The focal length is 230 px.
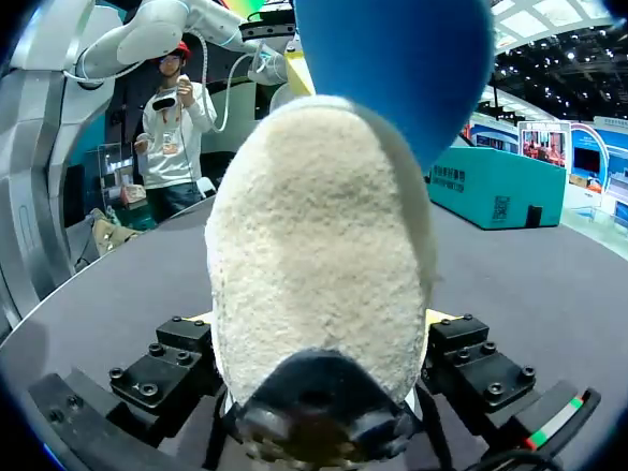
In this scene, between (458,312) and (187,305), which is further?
(187,305)

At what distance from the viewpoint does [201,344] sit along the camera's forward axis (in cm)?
6.9

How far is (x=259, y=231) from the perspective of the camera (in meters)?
0.055

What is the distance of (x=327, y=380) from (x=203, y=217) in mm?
459

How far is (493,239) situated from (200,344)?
37.9cm

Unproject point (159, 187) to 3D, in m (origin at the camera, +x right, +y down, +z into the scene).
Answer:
(-0.904, -0.269, 1.085)

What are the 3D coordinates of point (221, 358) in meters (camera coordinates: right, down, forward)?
(-0.028, 0.038, 0.058)

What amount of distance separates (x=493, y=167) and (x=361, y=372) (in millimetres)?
386

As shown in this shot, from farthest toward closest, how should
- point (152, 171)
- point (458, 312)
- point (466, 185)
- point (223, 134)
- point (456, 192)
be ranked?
1. point (223, 134)
2. point (152, 171)
3. point (456, 192)
4. point (466, 185)
5. point (458, 312)

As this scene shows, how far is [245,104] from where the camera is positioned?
7.086 ft

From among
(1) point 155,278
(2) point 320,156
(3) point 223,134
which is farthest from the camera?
(3) point 223,134

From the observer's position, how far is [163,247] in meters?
0.287

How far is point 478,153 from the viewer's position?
0.306m

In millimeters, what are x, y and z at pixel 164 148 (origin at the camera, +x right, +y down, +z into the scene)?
(-871, -490, 1044)

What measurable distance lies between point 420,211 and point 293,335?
46 mm

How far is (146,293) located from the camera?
0.176 metres

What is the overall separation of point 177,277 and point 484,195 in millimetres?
461

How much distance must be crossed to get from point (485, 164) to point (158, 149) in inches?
57.62

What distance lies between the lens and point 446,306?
0.156 m

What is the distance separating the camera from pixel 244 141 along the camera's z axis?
228.8cm

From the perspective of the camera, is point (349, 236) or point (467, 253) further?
point (467, 253)

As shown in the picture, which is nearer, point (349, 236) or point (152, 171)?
point (349, 236)

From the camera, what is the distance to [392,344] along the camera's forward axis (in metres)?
0.053
